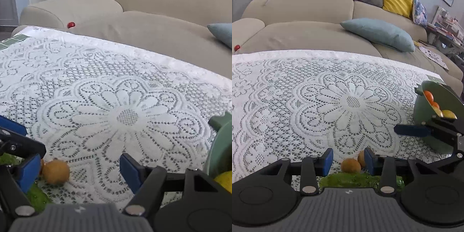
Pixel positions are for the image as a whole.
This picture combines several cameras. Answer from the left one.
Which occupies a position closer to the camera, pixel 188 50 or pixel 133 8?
pixel 188 50

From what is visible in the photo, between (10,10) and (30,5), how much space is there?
1.63 m

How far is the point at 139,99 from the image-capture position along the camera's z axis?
0.30 metres

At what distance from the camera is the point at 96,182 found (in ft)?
0.61

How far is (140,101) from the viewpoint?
29.8cm

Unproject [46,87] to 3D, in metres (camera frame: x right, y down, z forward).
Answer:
(-0.121, -0.050, 0.312)

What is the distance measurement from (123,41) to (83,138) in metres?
0.41

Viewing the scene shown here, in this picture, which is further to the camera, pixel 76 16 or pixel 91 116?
pixel 76 16

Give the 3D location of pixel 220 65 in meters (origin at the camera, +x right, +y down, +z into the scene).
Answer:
(0.317, -0.142, 0.480)

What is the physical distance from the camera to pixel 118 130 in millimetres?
248

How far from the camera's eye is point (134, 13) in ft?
2.95

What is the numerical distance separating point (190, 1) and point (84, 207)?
1.21 metres

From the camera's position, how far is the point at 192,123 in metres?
0.27

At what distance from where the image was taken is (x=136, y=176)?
4.03 inches

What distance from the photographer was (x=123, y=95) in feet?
1.02

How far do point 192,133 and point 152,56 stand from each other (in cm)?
26.6

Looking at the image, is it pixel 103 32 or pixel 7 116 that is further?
pixel 103 32
